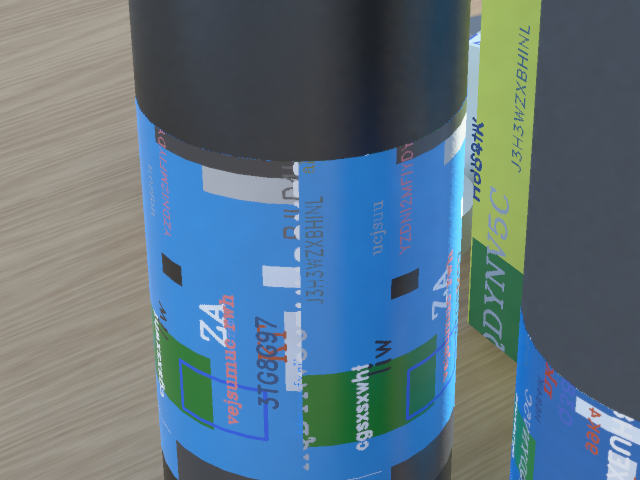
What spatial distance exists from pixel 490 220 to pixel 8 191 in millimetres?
233

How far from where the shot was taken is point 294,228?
40.0cm

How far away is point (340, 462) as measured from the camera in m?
0.439

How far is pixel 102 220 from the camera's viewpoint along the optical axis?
677mm

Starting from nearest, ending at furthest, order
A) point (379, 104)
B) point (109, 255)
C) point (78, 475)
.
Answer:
1. point (379, 104)
2. point (78, 475)
3. point (109, 255)

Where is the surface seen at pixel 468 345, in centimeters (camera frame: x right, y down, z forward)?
(5.5, 3.9, 59.5)

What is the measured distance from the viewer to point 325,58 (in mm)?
377

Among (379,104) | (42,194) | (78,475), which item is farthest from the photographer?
(42,194)

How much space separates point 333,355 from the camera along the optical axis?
0.420 metres

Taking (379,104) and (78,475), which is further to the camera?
(78,475)

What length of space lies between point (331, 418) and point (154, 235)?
0.068m

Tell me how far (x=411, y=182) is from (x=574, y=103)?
12.1cm

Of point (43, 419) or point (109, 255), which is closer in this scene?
point (43, 419)

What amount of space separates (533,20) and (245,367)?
0.543ft

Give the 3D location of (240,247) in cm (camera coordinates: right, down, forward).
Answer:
(-2.0, 0.2, 40.6)

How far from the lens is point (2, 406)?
56.5cm

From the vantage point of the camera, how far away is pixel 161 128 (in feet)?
1.330

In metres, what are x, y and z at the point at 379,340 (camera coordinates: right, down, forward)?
(0.016, 0.026, 0.423)

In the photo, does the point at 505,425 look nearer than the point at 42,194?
Yes

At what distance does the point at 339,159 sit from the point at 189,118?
1.51 inches

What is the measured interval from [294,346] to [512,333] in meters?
0.180

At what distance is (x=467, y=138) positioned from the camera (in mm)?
669

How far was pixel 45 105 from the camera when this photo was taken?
2.532 feet
